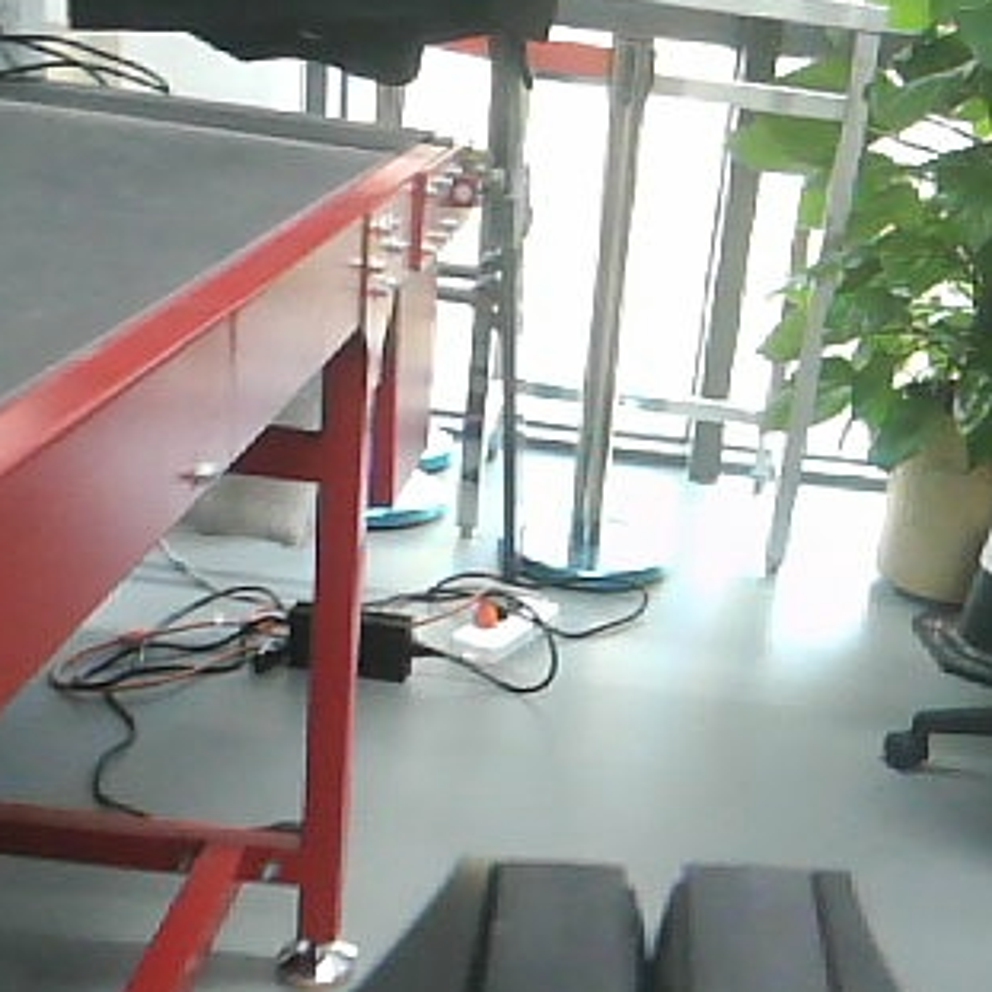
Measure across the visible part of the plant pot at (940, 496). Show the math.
True size ≈ 29.3 cm
Edge pixels: (922, 599), (952, 435)
Size in pixels = √((952 − 922)² + (599 − 435)²) = 167 px
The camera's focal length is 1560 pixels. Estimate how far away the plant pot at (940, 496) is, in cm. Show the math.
Distance = focal length × true size / size in pixels = 1560 × 29.3 / 167 = 273.7 cm
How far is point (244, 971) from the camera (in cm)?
156.3
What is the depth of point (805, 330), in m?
2.625
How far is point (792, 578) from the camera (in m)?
2.806
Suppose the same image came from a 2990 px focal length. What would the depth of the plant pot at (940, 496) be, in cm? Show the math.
Distance = focal length × true size / size in pixels = 2990 × 29.3 / 167 = 524.6 cm
